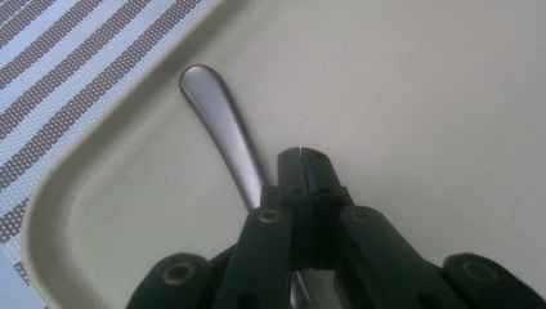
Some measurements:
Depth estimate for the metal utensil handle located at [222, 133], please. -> 11.7cm.
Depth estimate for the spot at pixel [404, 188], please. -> 10.9cm.
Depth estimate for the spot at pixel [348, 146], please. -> 11.5cm.
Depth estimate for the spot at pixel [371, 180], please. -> 11.1cm.
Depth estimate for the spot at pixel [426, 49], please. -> 12.3cm.
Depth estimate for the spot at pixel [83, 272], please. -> 11.0cm.
